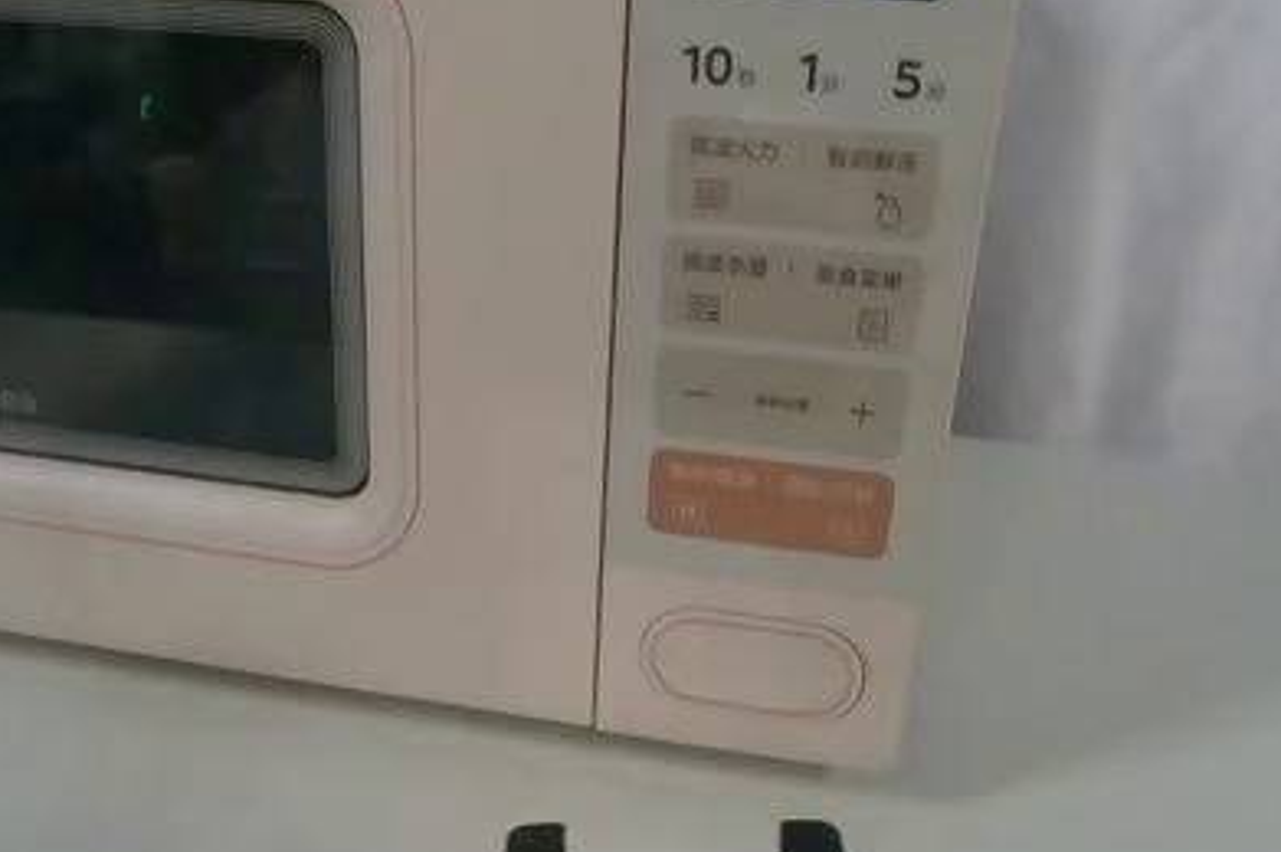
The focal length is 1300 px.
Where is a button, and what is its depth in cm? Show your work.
Pixel: (732, 660)
Opposite edges: (642, 645), (863, 679)
Apparent size = √((863 − 642)² + (679 − 645)²) = 224 px
True size ≈ 5.7 cm
Depth = focal length × true size ÷ apparent size = 1300 × 5.7 ÷ 224 = 33.1 cm
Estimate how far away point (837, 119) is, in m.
0.278
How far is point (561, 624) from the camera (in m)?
0.341
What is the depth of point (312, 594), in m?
0.354
